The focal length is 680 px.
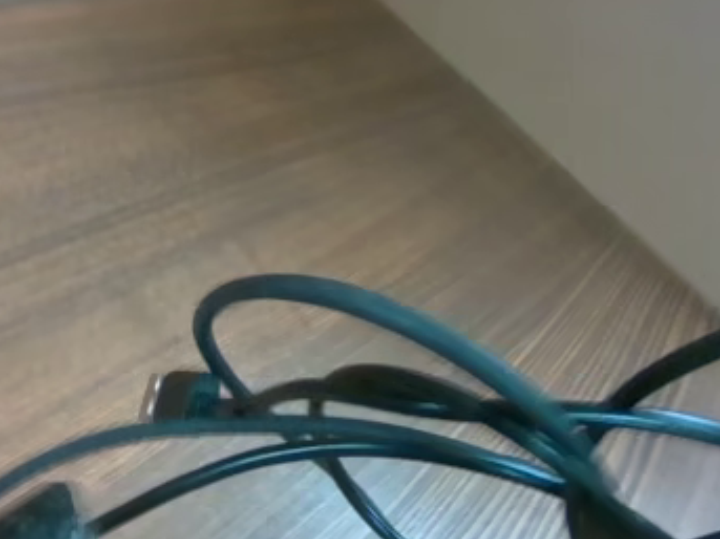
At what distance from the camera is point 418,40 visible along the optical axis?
2.870ft

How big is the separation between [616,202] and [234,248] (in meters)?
0.510

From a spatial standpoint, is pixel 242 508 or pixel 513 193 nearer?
pixel 242 508

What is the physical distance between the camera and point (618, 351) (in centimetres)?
65.9

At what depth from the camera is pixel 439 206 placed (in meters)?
0.672

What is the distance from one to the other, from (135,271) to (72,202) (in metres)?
0.070

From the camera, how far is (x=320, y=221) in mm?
578

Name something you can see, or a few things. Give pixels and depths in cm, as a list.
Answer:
- pale wall (712, 74): 72.3 cm

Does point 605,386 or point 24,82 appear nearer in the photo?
point 24,82

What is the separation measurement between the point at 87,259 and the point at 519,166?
514mm

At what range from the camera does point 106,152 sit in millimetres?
514

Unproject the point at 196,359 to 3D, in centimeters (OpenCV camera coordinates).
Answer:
(-10.7, 5.9, 44.0)

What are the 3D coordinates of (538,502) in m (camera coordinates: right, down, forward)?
(0.130, 0.171, 0.499)

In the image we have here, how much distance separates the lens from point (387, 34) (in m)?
0.848

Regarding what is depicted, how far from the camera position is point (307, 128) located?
25.64 inches

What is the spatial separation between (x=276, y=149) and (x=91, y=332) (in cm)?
25.9

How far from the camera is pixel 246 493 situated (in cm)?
39.9

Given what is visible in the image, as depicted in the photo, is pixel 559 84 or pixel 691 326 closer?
pixel 691 326
